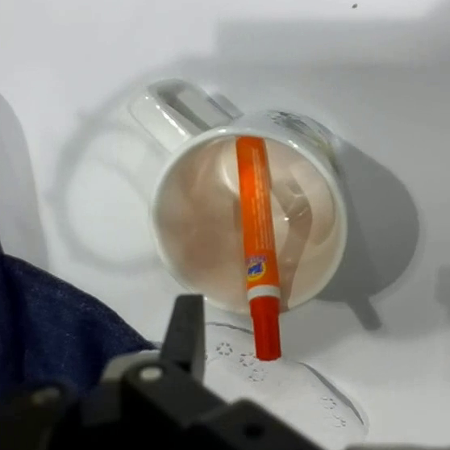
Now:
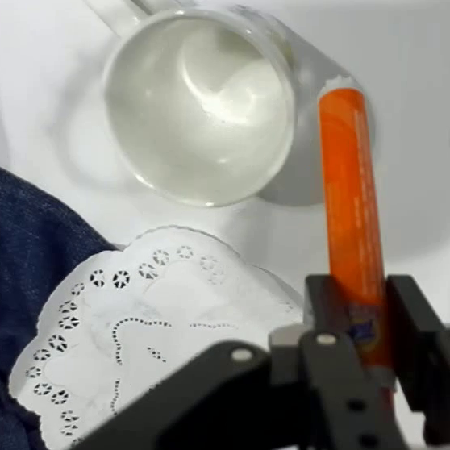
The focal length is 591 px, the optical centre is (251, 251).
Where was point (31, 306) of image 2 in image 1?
hidden
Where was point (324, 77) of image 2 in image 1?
[365, 180]
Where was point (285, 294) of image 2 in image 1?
[329, 391]
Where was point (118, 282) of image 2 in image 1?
hidden
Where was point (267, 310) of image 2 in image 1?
[308, 405]
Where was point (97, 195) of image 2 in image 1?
[135, 293]
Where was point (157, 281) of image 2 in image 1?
hidden
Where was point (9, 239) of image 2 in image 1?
[46, 340]
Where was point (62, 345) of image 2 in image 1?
hidden
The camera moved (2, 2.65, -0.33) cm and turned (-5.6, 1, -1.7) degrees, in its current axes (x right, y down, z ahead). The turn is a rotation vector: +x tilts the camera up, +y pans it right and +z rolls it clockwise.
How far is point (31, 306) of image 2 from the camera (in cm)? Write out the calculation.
Same point in image 1: hidden, so can't triangulate
Depth ≈ 43.3 cm
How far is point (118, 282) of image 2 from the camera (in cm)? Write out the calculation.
Same point in image 1: hidden, so can't triangulate
Depth ≈ 43.0 cm
